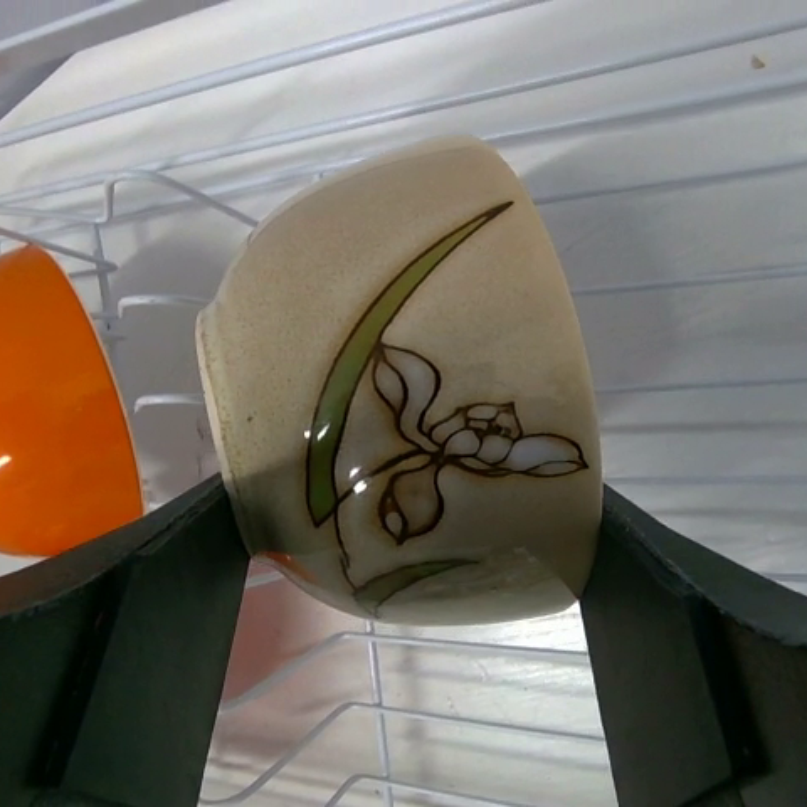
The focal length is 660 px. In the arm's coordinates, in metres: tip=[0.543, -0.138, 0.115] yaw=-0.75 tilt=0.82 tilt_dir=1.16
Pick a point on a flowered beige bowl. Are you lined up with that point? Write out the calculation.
Flowered beige bowl: pixel (395, 362)
Where the gripper would land if lowered straight down: (416, 485)
Offset right in the picture ≈ 0.012 m (as if seen from straight overhead; perspective puts the point's pixel left of the landing spot)
Offset up in the picture ≈ 0.029 m
Picture right, in the arm's axes = (cos(yaw), sin(yaw)) = (cos(-0.75), sin(-0.75)) = (0.732, -0.682)
Picture up, in the arm's axes = (-sin(yaw), cos(yaw)) = (0.682, 0.732)
Move = offset right × picture right + offset up × picture up = 0.012 × (0.732, -0.682) + 0.029 × (0.682, 0.732) = (0.029, 0.013) m
Target = tip + move = (0.543, -0.138) + (0.029, 0.013) = (0.572, -0.125) m
Length of the move = √(0.029² + 0.013²) = 0.032 m
Lined up (within 0.02 m)? 0.032 ≥ 0.02, so no
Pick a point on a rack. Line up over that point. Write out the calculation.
Rack: pixel (66, 217)
Where the gripper would land if lowered straight down: (416, 485)
Offset right in the picture ≈ -0.213 m
Offset up in the picture ≈ 0.085 m
Picture right, in the arm's axes = (cos(yaw), sin(yaw)) = (cos(-0.75), sin(-0.75)) = (0.732, -0.682)
Picture up, in the arm's axes = (-sin(yaw), cos(yaw)) = (0.682, 0.732)
Move = offset right × picture right + offset up × picture up = -0.213 × (0.732, -0.682) + 0.085 × (0.682, 0.732) = (-0.098, 0.207) m
Target = tip + move = (0.543, -0.138) + (-0.098, 0.207) = (0.445, 0.069) m
Length of the move = √((-0.098)² + 0.207²) = 0.229 m
Lined up to begin with (within 0.02 m)? 0.229 ≥ 0.02, so no
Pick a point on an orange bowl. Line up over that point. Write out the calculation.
Orange bowl: pixel (21, 458)
Where the gripper would land if lowered straight down: (416, 485)
Offset right in the picture ≈ -0.131 m
Offset up in the picture ≈ -0.005 m (as if seen from straight overhead; perspective puts the point's pixel above the landing spot)
Picture right, in the arm's axes = (cos(yaw), sin(yaw)) = (cos(-0.75), sin(-0.75)) = (0.732, -0.682)
Picture up, in the arm's axes = (-sin(yaw), cos(yaw)) = (0.682, 0.732)
Move = offset right × picture right + offset up × picture up = -0.131 × (0.732, -0.682) + (-0.005) × (0.682, 0.732) = (-0.099, 0.086) m
Target = tip + move = (0.543, -0.138) + (-0.099, 0.086) = (0.444, -0.052) m
Length of the move = √((-0.099)² + 0.086²) = 0.131 m
Lined up to begin with (within 0.02 m)? 0.131 ≥ 0.02, so no
